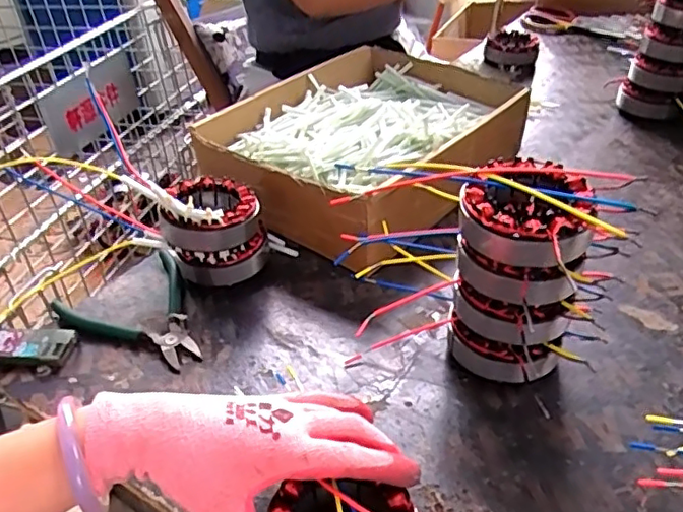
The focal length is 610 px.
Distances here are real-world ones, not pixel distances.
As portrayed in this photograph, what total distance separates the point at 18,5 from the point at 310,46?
0.94 meters

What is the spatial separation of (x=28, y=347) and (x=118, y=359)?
2.90 inches

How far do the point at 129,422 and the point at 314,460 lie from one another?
103mm

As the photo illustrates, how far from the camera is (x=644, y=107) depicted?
2.660ft

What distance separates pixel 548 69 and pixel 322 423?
784 mm

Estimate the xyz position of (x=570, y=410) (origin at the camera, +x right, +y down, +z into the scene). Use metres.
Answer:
(0.166, 0.112, 0.442)

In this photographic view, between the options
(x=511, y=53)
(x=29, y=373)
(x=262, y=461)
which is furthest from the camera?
(x=511, y=53)

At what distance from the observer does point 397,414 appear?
1.469 ft

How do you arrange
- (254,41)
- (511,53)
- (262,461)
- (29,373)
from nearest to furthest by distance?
(262,461)
(29,373)
(511,53)
(254,41)

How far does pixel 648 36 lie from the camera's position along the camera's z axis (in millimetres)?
774

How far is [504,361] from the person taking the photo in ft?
1.47

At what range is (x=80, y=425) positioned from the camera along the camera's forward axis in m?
0.33

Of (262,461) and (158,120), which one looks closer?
(262,461)

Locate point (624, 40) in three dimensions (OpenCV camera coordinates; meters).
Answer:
(0.482, -0.368, 1.038)

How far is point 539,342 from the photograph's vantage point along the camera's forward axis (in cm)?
43.4

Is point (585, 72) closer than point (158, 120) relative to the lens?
Yes

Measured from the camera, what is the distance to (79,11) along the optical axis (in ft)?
4.84

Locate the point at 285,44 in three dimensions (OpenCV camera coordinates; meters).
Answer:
(-0.094, -0.354, 1.019)

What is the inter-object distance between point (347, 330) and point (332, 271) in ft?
0.24

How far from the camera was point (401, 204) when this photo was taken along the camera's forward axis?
0.56m

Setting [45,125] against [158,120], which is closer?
[45,125]

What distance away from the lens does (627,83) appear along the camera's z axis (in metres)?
0.82

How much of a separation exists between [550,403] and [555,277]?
0.11 meters
